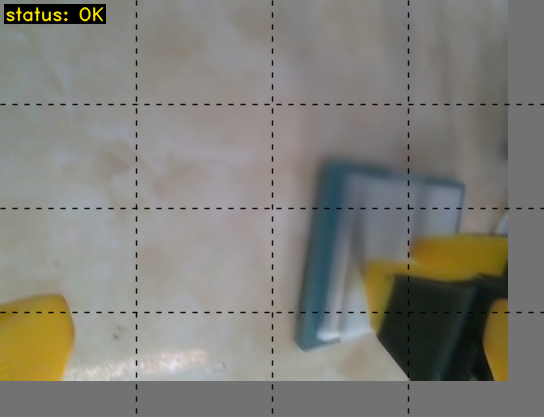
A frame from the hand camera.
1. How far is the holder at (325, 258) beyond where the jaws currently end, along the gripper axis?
4.6 inches
